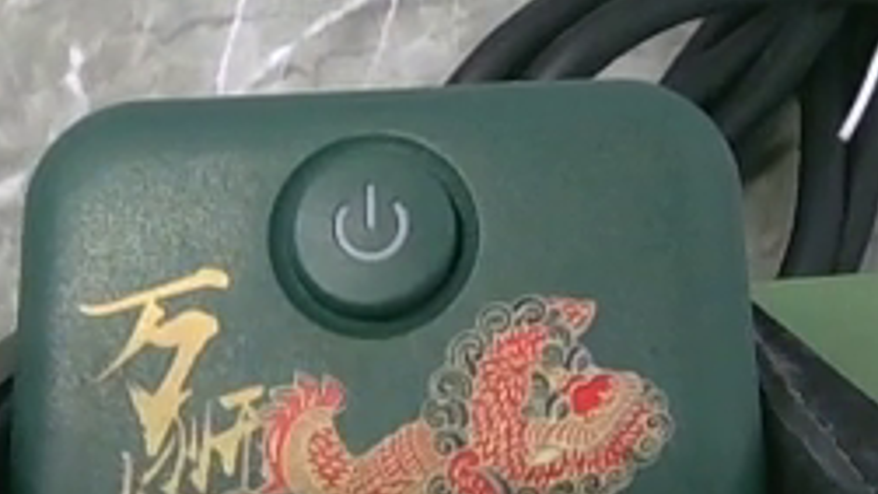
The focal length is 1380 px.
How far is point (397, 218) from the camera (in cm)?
9.6
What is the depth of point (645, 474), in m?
0.093
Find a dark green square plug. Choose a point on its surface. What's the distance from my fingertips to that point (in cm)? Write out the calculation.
Where the fingertips would meet: at (406, 328), depth ~ 14.9 cm
Dark green square plug: at (379, 464), depth ~ 9.2 cm
Ahead = object depth - fingertip depth = 9.2 - 14.9 = -5.7 cm
Right of the fingertips ~ 0.0 cm
Down from the fingertips ~ 0.2 cm
Total distance = sqrt(ahead**2 + right**2 + down**2) = sqrt((-5.7)**2 + 0.0**2 + 0.2**2) = 5.7 cm
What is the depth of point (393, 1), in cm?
22.2
